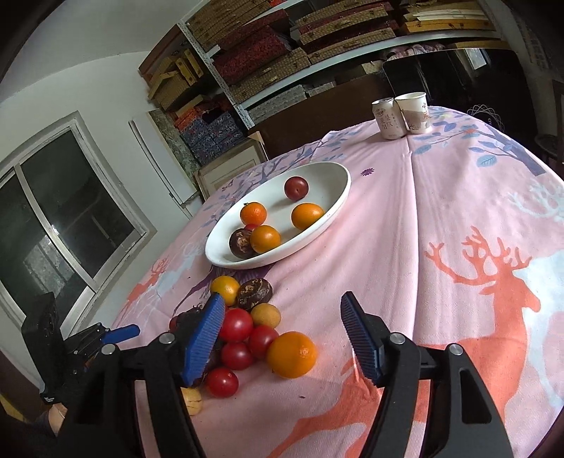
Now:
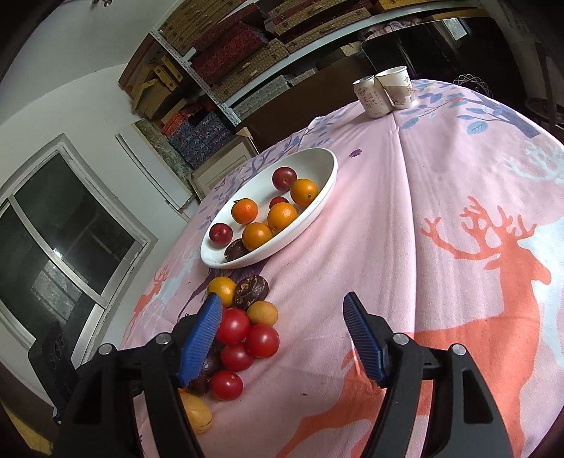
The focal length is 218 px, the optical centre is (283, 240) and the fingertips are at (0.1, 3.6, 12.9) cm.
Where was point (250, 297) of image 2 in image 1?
[255, 298]
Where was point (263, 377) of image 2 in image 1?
[261, 378]
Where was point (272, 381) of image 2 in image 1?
[270, 382]
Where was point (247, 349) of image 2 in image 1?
[249, 348]
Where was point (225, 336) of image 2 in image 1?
[226, 335]
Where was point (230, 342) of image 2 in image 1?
[231, 340]
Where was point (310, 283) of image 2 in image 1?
[314, 292]
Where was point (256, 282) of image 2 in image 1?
[261, 285]
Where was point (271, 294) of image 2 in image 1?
[274, 298]
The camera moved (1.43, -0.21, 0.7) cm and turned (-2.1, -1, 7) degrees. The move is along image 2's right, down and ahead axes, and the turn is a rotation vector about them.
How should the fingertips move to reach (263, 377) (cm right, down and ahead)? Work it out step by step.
Same point in image 1: (261, 378)
Lens distortion: too large to triangulate
Estimated depth ≈ 15.3 cm
Right of the camera ≈ -1.7 cm
Down from the camera ≈ 11.4 cm
Offset = (right, down, depth) − fingertips = (-1.7, 11.4, 15.3) − (0.1, 3.6, 12.9) = (-1.8, 7.8, 2.4) cm
Is that point where the fingertips would close? no
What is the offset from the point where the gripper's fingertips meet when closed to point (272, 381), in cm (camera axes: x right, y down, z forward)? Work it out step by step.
Same point in image 1: (270, 382)
Lens distortion: too large to triangulate
Estimated depth ≈ 14.6 cm
Right of the camera ≈ -0.9 cm
Down from the camera ≈ 11.2 cm
Offset = (right, down, depth) − fingertips = (-0.9, 11.2, 14.6) − (0.1, 3.6, 12.9) = (-1.0, 7.6, 1.7) cm
Is that point where the fingertips would close? no
